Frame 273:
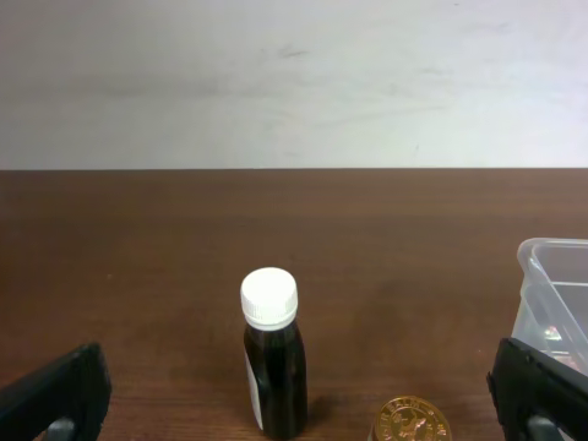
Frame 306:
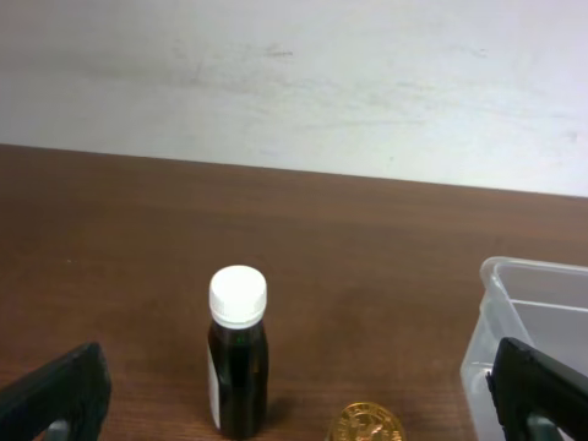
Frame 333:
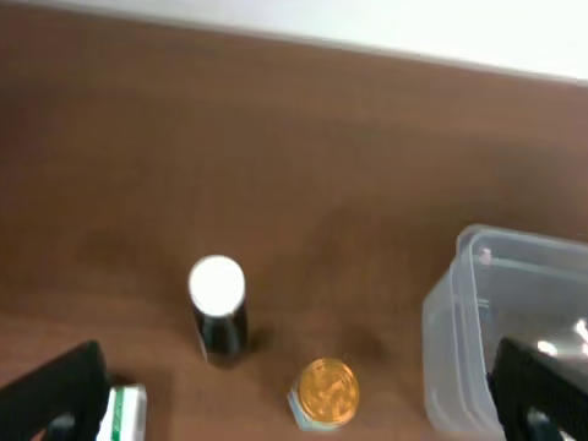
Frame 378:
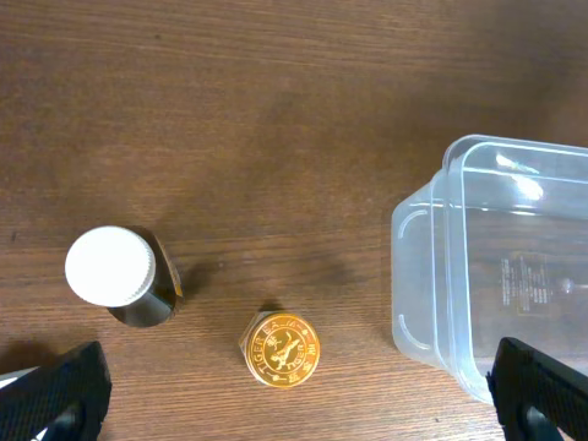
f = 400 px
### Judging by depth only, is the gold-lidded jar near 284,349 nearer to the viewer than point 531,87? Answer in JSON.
{"result": true}

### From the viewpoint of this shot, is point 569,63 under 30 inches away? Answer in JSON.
{"result": true}

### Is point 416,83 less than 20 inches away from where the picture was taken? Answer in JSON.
{"result": true}

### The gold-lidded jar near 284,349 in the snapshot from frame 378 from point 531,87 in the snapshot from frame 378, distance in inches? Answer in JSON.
{"result_in": 13}

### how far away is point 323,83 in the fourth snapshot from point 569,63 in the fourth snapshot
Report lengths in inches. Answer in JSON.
{"result_in": 10}

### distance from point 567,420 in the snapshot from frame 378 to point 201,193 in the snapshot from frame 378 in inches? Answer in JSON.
{"result_in": 10}

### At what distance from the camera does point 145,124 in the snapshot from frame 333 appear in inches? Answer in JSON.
{"result_in": 17}

